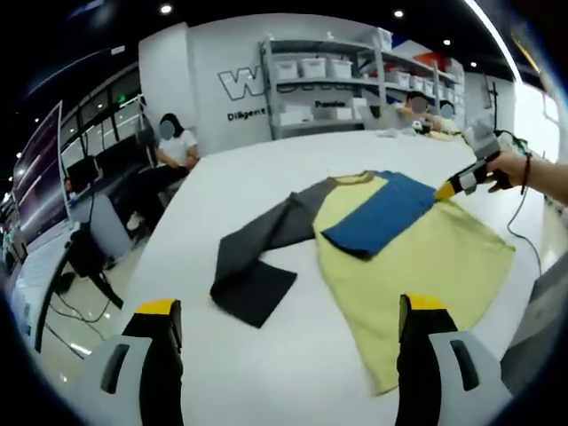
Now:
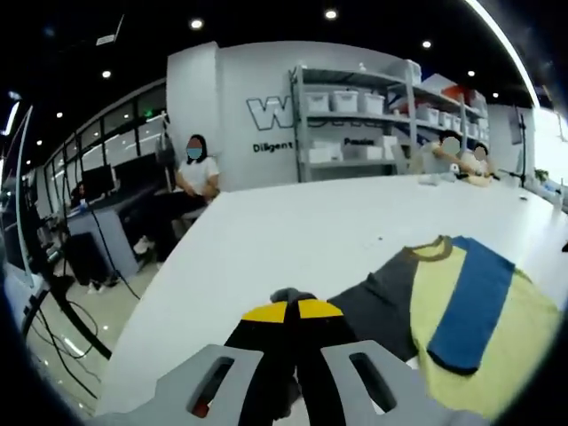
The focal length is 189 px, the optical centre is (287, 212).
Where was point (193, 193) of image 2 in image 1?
[175, 165]
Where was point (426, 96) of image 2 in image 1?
[397, 61]
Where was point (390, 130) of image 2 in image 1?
[361, 92]
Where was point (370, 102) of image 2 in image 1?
[338, 67]
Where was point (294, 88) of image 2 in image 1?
[263, 58]
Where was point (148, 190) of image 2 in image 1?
[132, 170]
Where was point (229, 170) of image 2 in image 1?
[206, 139]
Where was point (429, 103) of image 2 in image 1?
[400, 67]
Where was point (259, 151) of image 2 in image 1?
[233, 119]
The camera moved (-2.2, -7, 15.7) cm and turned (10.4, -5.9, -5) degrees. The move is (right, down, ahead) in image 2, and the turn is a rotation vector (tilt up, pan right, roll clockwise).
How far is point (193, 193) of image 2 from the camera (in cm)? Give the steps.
Same point in image 1: (175, 165)
Lens distortion: too large to triangulate
Estimated depth ≈ 162.1 cm
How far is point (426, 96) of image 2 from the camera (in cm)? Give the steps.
Same point in image 1: (397, 61)
Lens distortion: too large to triangulate
Estimated depth ≈ 197.0 cm
